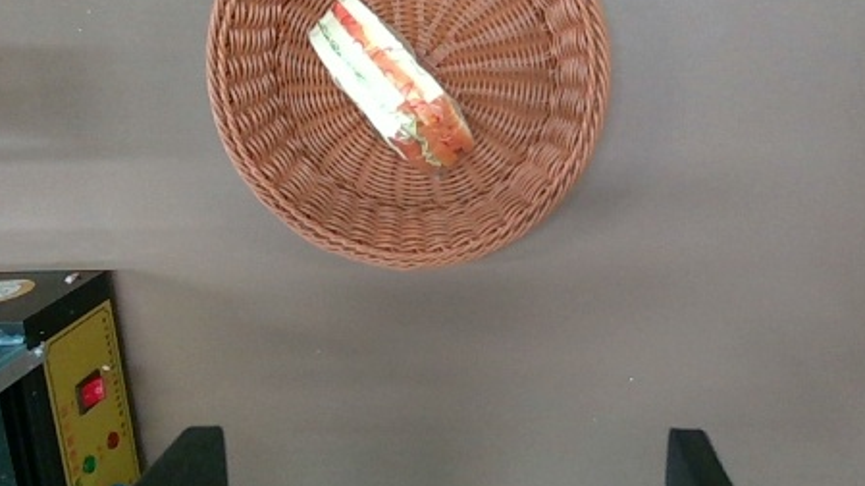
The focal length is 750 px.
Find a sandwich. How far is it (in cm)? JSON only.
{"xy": [392, 81], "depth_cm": 49.0}
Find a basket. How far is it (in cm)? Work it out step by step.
Pixel: (270, 170)
Opposite edges: (207, 65), (609, 65)
Apparent span = 609 - 207 = 402 px
True span ≈ 29.3 cm
Distance from the camera = focal length · true span / apparent span = 750 · 29.3 / 402 = 54.7 cm
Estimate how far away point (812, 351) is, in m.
0.64
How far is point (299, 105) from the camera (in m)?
0.59
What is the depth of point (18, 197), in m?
0.63
